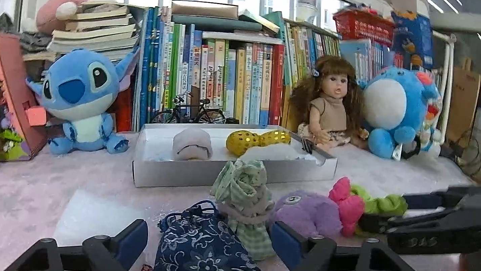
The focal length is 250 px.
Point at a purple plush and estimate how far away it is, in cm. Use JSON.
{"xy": [312, 215], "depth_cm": 21.8}
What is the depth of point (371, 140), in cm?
51.3
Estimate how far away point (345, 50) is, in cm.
64.1
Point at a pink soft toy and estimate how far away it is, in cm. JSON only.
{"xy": [351, 206], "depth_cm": 21.9}
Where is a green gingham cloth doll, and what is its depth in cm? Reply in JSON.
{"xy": [241, 193], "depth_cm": 18.5}
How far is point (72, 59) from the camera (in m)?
0.35
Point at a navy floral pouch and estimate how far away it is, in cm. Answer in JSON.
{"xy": [200, 251], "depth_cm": 16.0}
